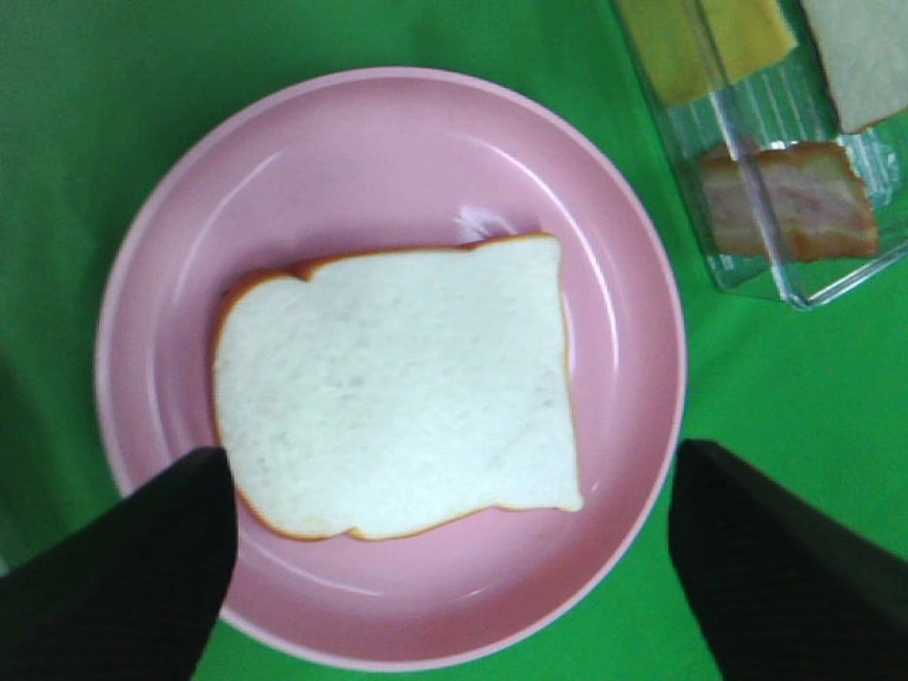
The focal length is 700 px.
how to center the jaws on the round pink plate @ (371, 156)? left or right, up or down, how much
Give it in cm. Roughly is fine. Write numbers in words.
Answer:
Three centimetres to the left / three centimetres up.
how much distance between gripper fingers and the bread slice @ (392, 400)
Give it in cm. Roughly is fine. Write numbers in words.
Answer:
Twelve centimetres.
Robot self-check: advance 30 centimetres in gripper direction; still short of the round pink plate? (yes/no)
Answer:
No.
